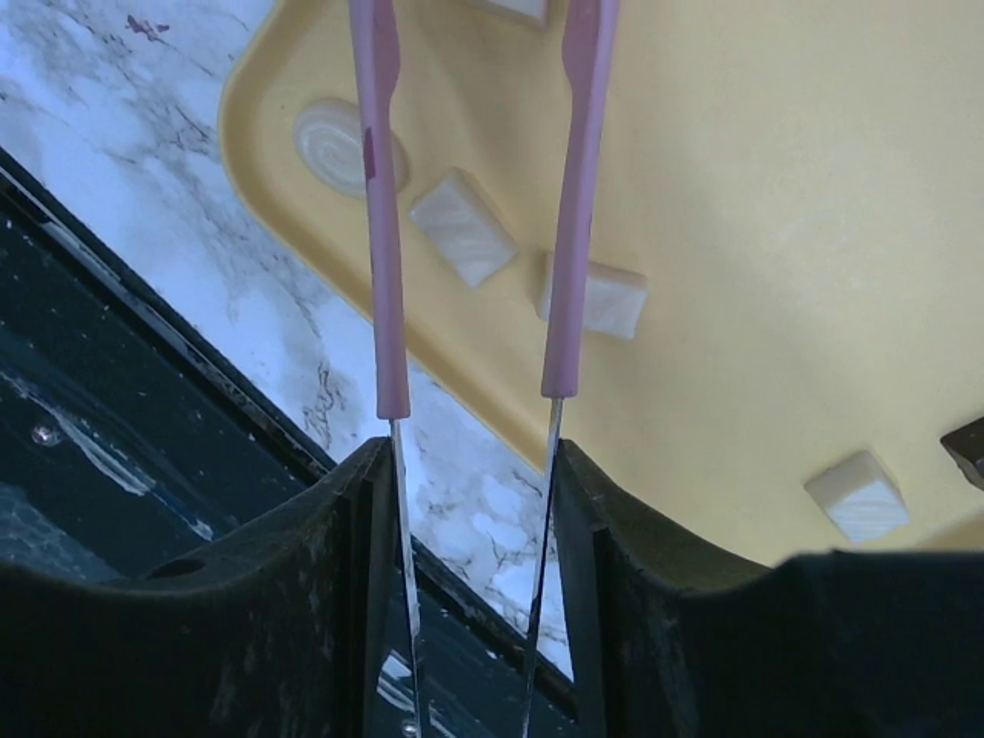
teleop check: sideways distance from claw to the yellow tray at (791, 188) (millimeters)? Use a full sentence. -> Relative to the jaws, the side-to-side position of the yellow tray at (791, 188) is 100 mm right.
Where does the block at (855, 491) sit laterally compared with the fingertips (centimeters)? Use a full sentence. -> The side-to-side move that centers the gripper on the block at (855, 491) is 13.8 cm right.
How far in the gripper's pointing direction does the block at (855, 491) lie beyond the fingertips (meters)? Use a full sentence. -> The remaining forward travel before the fingers are even with the block at (855, 491) is 0.027 m.
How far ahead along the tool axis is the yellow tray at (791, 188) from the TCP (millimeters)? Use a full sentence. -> The approach-axis offset between the TCP and the yellow tray at (791, 188) is 86 mm.
